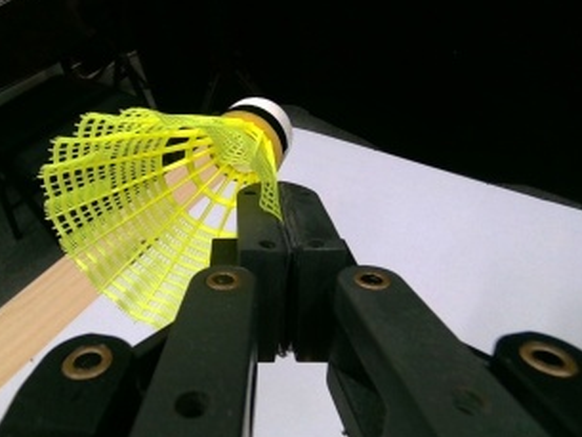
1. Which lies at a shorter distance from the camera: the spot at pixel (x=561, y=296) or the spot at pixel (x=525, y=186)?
The spot at pixel (x=561, y=296).
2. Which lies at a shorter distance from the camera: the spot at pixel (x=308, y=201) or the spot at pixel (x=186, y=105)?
The spot at pixel (x=308, y=201).
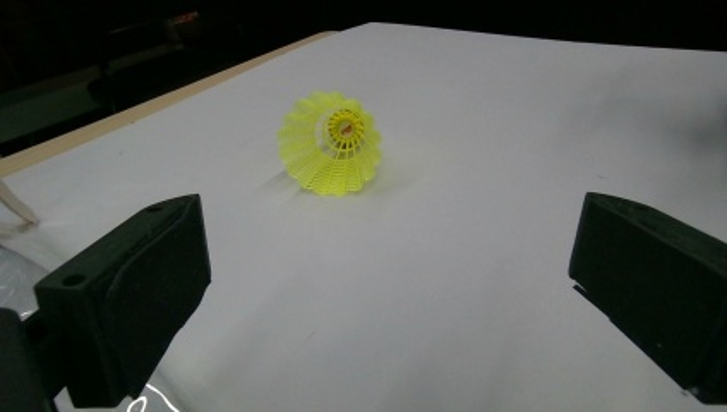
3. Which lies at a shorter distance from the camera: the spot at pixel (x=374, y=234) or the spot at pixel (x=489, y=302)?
The spot at pixel (x=489, y=302).
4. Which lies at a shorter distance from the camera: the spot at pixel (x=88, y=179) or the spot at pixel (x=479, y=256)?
The spot at pixel (x=479, y=256).
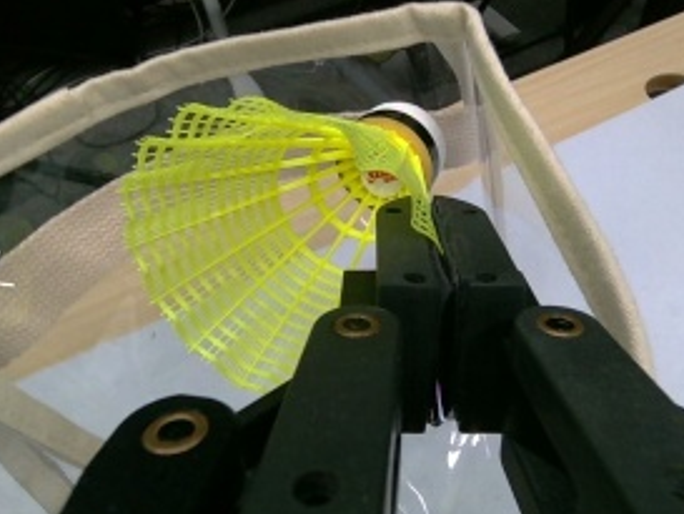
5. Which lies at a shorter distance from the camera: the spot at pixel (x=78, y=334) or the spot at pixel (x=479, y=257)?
The spot at pixel (x=479, y=257).
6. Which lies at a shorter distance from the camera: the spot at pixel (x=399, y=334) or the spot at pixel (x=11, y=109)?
The spot at pixel (x=399, y=334).
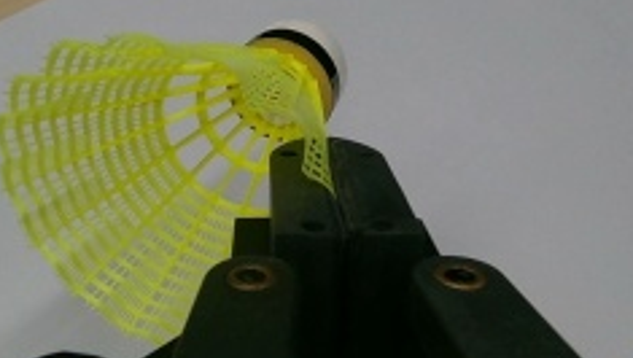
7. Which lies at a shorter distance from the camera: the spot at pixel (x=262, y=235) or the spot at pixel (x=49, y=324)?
The spot at pixel (x=262, y=235).
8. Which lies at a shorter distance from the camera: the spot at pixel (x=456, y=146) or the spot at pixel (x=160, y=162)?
The spot at pixel (x=160, y=162).
